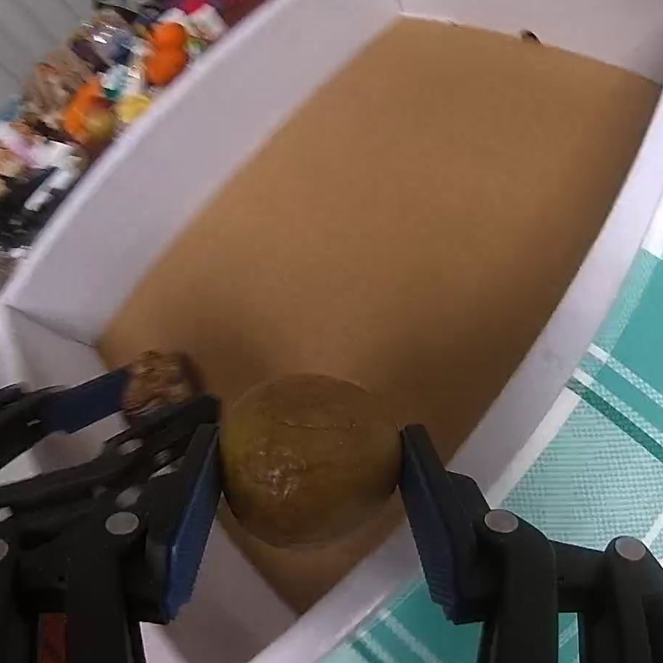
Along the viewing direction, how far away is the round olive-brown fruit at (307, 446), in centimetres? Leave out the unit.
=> 9.7
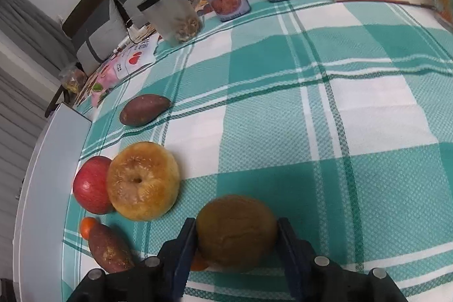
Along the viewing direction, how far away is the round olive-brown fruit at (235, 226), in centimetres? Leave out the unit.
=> 9.8
